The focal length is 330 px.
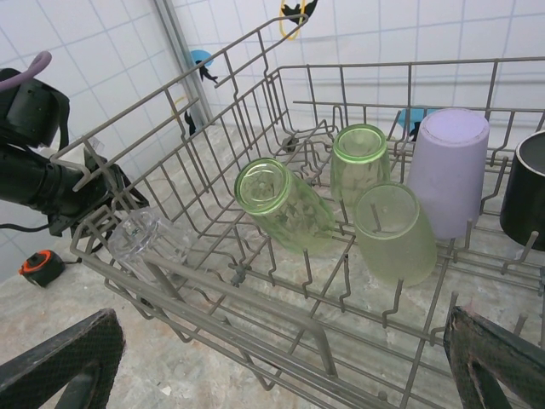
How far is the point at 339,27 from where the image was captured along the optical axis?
0.596m

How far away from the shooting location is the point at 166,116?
2.782 ft

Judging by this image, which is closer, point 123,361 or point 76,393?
point 76,393

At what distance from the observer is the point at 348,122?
2.325 ft

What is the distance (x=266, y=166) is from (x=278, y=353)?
0.642 feet

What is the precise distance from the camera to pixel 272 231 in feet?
1.184

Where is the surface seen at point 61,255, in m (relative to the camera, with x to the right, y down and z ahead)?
(-0.385, 0.090, 0.593)

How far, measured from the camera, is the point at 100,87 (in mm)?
699

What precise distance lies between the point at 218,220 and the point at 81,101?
0.398 meters

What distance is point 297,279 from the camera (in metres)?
0.433

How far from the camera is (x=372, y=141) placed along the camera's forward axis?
415 millimetres

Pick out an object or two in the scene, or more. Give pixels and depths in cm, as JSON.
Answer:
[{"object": "lilac tumbler", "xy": [447, 170], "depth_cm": 33.6}]

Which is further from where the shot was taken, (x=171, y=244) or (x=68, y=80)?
(x=68, y=80)

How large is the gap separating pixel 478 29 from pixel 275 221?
1.424 feet

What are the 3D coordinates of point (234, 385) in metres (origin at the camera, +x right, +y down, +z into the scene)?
(-0.043, 0.189, 0.346)

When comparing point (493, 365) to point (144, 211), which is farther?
point (144, 211)

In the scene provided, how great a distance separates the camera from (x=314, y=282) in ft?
1.389

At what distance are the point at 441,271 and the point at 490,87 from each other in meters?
0.305
